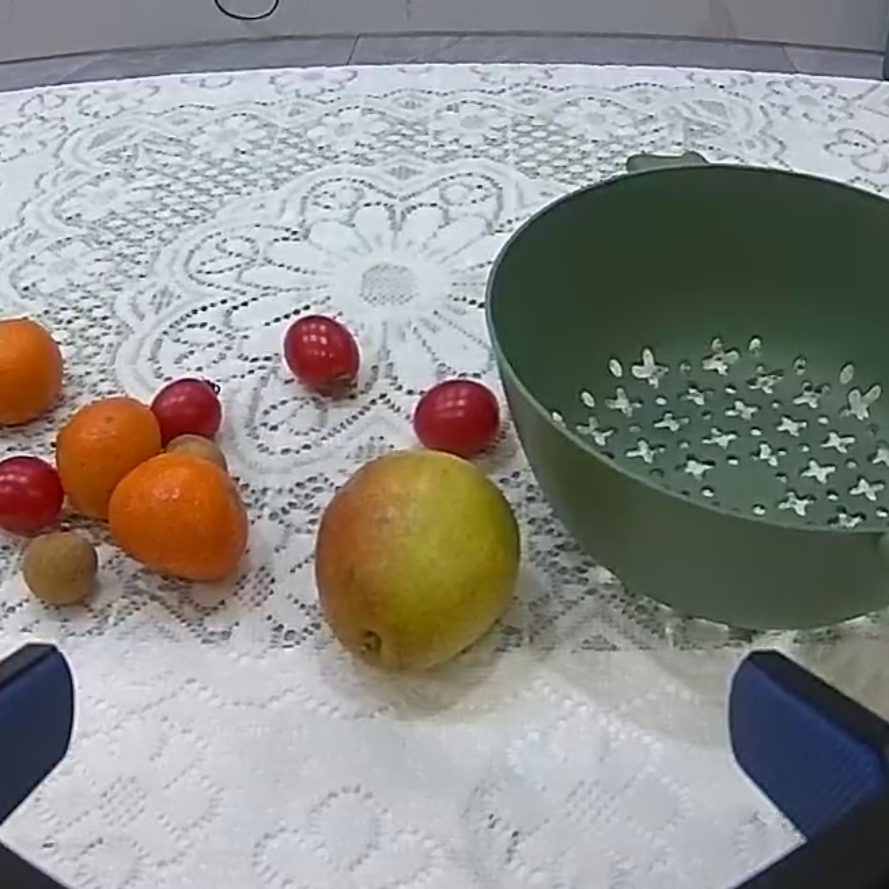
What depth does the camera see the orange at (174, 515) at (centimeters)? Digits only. 32.9
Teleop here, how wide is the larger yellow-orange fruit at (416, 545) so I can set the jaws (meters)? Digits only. 0.061
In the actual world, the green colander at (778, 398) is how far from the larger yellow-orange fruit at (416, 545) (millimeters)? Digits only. 193
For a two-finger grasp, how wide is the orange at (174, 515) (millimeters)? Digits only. 48
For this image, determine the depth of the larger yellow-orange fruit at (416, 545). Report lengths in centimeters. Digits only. 29.3
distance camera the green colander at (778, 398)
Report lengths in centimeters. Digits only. 40.5
